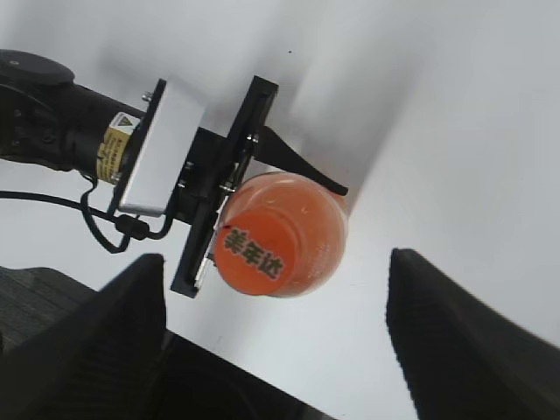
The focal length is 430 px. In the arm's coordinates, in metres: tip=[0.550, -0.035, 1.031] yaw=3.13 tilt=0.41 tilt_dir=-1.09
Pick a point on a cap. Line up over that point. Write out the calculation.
Cap: pixel (254, 250)
Going straight down, the gripper lands at: (289, 267)
Gap right in the image ≈ -0.011 m
Gap up in the image ≈ 0.005 m
Image right, in the arm's axes = (cos(yaw), sin(yaw)) = (cos(3.13), sin(3.13)) = (-1.000, 0.012)
Image up, in the arm's axes = (-sin(yaw), cos(yaw)) = (-0.012, -1.000)
Move = gap right * image right + gap up * image up = -0.011 * (-1.000, 0.012) + 0.005 * (-0.012, -1.000) = (0.011, -0.005) m
Target = tip + move = (0.550, -0.035) + (0.011, -0.005) = (0.561, -0.040) m
Distance to move = sqrt(0.011^2 + (-0.005)^2) = 0.012 m
Lined up to begin with (within 0.02 m)? 0.012 < 0.02, so yes
